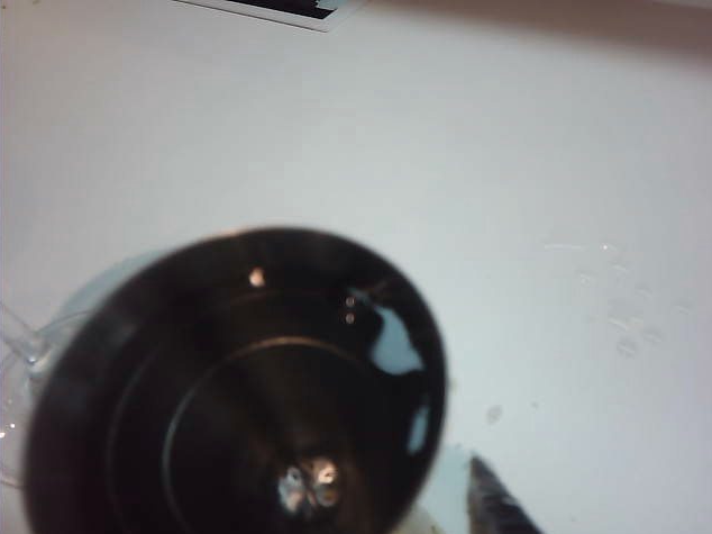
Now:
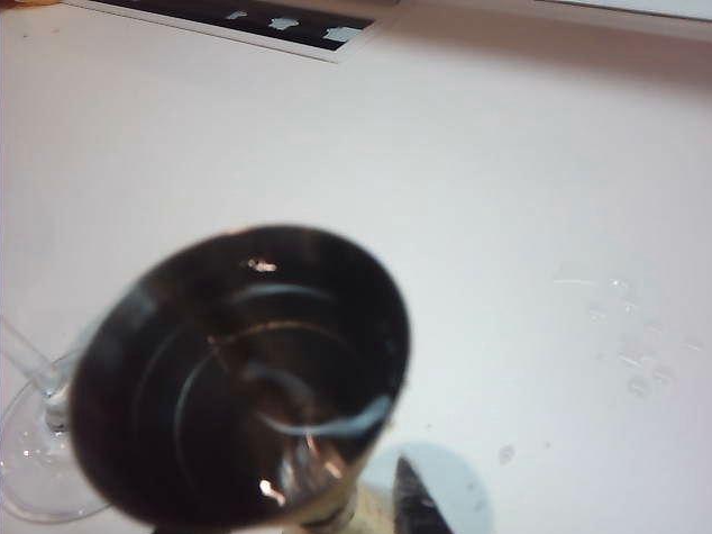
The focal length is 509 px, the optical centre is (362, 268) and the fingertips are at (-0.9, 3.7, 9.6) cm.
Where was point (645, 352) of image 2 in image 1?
[634, 314]
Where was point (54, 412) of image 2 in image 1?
[37, 379]
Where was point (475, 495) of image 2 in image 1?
[463, 454]
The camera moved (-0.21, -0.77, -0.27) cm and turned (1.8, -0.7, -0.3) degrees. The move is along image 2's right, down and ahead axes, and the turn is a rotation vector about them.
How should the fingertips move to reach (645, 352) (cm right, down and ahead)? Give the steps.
Same point in image 1: (634, 314)
Lens distortion: small
Corrected for the turn = (634, 314) rotated by (-1.8, 0.7, 0.3) degrees = (643, 332)
Parallax in y = 332 - 352 = -20 px
Pixels from centre = 332 - 268 = 64 px
Depth = (focal length · move down - pixels from centre · move ahead) / parallax = (509 · (-0.77) - 64 · (-0.27)) / (-20) = (-391.93 - (-17.28)) / (-20) = -374.65 / (-20) = 18.7 cm
Right of the camera = (x - centre x) · depth / focal length = (645 - 362) · 18.7 / 509 = 10.4 cm
Down from the camera = (y - centre y) · depth / focal length = (352 - 268) · 18.7 / 509 = 3.1 cm
From the fingertips = (right, down, depth) - fingertips = (10.4, 3.1, 18.7) - (-0.9, 3.7, 9.6) = (11.3, -0.6, 9.1) cm
Between the fingers? no
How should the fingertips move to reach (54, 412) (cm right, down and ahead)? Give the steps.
Same point in image 1: (37, 379)
Lens distortion: small
Corrected for the turn = (37, 379) rotated by (-1.8, 0.7, 0.3) degrees = (43, 393)
Parallax in y = 393 - 412 = -19 px
Pixels from centre = 393 - 268 = 125 px
Depth = (focal length · move down - pixels from centre · move ahead) / parallax = (509 · (-0.77) - 125 · (-0.27)) / (-19) = (-391.93 - (-33.75)) / (-19) = -358.18 / (-19) = 18.9 cm
Right of the camera = (x - centre x) · depth / focal length = (54 - 362) · 18.9 / 509 = -11.4 cm
Down from the camera = (y - centre y) · depth / focal length = (412 - 268) · 18.9 / 509 = 5.3 cm
From the fingertips = (right, down, depth) - fingertips = (-11.4, 5.3, 18.9) - (-0.9, 3.7, 9.6) = (-10.5, 1.6, 9.3) cm
Between the fingers? no
